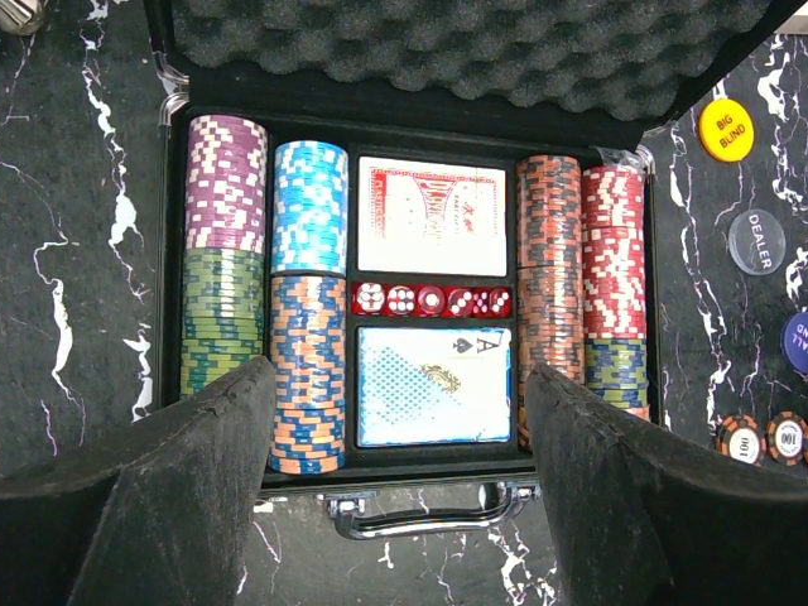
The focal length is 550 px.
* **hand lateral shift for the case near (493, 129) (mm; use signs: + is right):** 53
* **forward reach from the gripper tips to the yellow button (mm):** 283
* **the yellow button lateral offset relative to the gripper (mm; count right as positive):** 245
